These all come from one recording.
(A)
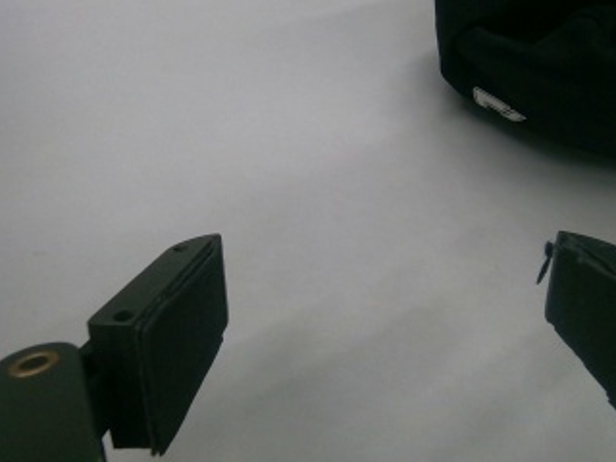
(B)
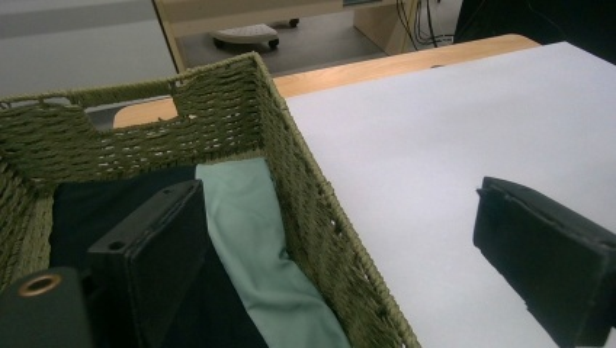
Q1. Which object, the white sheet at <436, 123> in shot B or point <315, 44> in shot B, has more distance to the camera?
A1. point <315, 44> in shot B

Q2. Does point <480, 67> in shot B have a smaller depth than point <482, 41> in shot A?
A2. No

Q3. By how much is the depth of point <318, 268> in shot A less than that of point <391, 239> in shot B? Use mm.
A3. 163

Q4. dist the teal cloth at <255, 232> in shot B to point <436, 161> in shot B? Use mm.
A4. 242

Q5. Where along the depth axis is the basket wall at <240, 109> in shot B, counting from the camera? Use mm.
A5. 350

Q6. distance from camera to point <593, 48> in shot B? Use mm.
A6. 878

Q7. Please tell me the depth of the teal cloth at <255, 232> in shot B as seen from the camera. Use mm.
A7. 244

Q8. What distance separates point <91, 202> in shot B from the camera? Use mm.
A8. 234

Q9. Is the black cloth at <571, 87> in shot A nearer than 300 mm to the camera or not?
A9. Yes

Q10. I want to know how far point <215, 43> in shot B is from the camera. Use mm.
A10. 1938

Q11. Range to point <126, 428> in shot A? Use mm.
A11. 66

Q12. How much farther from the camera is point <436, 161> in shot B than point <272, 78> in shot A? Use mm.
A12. 175

